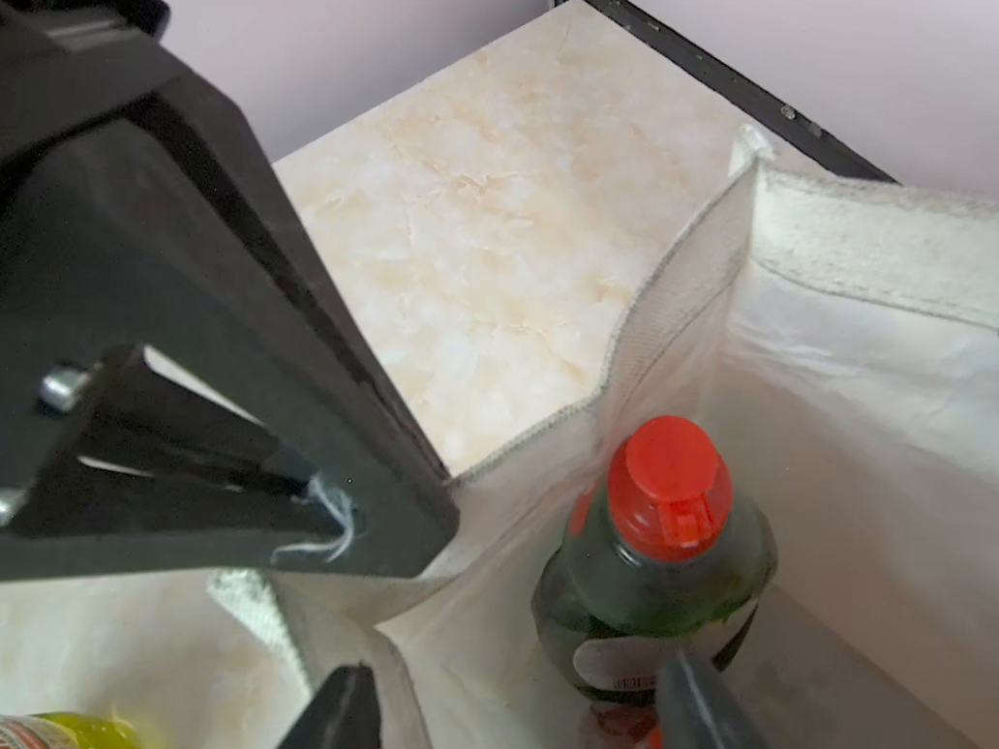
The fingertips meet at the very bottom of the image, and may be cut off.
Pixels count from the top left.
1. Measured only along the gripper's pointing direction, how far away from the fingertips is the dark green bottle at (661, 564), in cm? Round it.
~6 cm
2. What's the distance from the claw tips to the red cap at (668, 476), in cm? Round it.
~7 cm
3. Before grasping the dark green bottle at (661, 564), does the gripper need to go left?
no
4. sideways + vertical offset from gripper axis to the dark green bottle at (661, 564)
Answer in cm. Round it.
right by 3 cm, down by 3 cm
